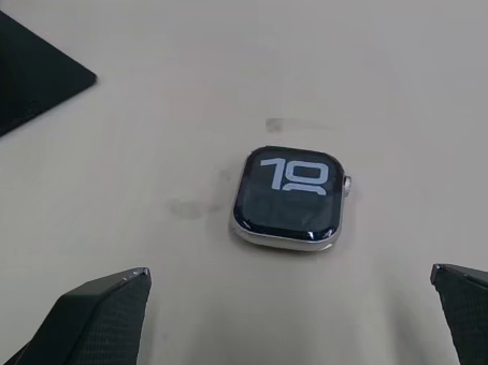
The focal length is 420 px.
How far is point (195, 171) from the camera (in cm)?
14.9
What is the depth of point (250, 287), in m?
0.124
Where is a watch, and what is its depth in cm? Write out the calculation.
Location: (292, 192)
Opposite edges: (238, 187), (341, 209)
Apparent span = √((341 − 238)² + (209 − 187)²) = 105 px
Real span ≈ 3.3 cm
Depth = focal length × real span ÷ apparent span = 420 × 3.3 ÷ 105 = 13.2 cm
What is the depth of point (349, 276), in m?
0.125
